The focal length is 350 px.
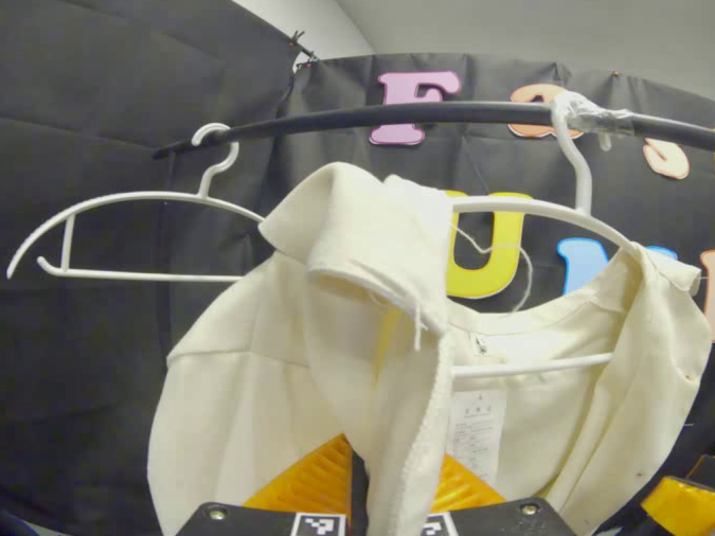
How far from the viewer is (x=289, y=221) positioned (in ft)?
0.409

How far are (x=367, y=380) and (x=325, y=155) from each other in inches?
40.40

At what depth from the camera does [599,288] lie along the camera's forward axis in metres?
0.215

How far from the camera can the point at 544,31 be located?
151.1 centimetres

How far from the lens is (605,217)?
70.1 centimetres

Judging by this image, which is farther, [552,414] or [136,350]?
[136,350]

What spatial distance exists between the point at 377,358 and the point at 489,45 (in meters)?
2.823

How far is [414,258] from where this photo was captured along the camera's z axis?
0.311 ft

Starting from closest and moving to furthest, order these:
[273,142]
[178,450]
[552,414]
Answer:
[178,450], [552,414], [273,142]

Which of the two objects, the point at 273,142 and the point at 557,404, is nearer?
the point at 557,404

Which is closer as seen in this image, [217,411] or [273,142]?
[217,411]

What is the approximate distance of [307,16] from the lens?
1456mm

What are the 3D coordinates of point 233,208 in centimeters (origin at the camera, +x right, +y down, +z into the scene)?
(-14.5, -7.8, 36.9)

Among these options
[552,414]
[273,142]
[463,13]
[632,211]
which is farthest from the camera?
[463,13]

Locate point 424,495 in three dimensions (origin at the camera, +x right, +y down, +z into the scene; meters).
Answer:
(0.018, 0.074, 0.075)

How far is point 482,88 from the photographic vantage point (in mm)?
876

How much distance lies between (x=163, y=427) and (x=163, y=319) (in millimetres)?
390

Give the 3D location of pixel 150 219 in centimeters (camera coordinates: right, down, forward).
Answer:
(-54.6, -14.0, 76.4)

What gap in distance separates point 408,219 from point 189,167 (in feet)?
3.104

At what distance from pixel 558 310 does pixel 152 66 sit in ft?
3.566

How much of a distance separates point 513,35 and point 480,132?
6.055 ft

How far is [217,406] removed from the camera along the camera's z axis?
123mm

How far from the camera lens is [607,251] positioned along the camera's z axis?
691 millimetres
